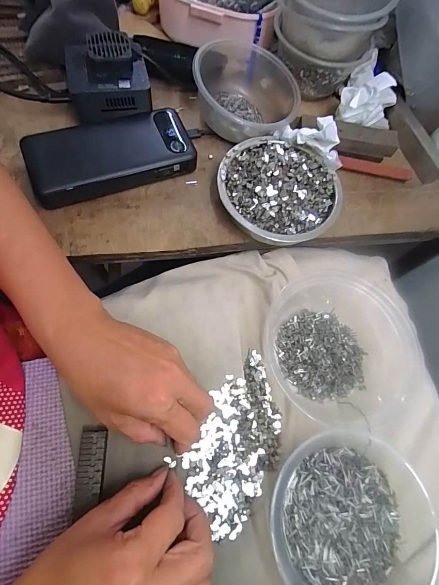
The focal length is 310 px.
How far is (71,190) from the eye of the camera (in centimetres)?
29.0

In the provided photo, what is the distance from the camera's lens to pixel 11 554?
0.225 metres

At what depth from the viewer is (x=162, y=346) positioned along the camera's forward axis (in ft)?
0.759

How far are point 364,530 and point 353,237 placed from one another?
0.262 metres

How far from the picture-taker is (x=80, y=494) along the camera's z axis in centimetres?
23.9

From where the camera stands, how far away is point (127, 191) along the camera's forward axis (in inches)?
12.35

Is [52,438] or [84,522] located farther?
[52,438]

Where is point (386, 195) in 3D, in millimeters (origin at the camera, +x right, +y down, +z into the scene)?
(190, -111, 358)

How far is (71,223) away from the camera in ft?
0.967

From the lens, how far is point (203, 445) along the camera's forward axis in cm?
26.3

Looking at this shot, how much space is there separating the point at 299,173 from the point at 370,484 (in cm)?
28.5

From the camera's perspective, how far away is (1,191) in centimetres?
23.5

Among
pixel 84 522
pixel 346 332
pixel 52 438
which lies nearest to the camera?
pixel 84 522

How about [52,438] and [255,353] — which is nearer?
[52,438]

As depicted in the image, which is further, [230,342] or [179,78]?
[179,78]

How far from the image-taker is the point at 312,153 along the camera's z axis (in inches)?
13.04

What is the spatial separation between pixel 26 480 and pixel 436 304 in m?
0.529

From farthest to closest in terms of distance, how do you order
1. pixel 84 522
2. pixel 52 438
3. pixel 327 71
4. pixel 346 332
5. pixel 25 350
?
pixel 327 71 → pixel 346 332 → pixel 25 350 → pixel 52 438 → pixel 84 522

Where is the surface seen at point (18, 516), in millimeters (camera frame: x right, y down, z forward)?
(-150, 167, 233)

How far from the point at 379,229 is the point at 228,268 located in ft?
0.552

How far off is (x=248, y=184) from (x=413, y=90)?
0.801ft

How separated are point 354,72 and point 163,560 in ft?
1.646

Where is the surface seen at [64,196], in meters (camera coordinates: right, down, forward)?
(-0.144, -0.089, 0.293)
